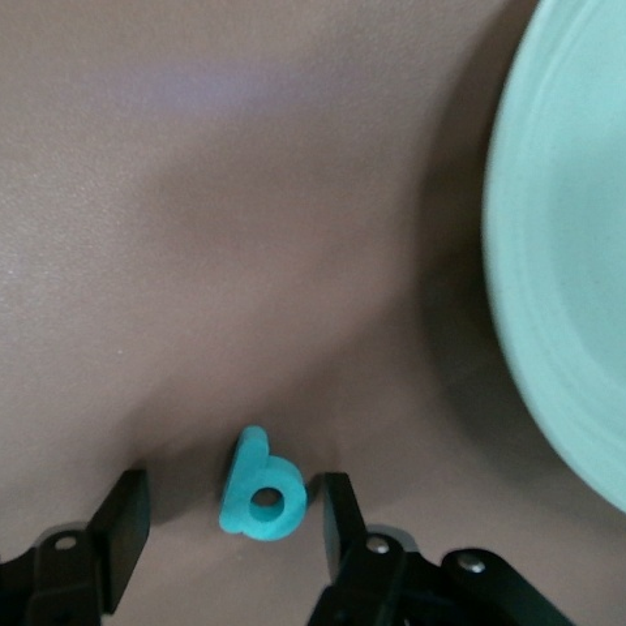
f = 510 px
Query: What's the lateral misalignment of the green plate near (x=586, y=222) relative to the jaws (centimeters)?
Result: right 9.6 cm
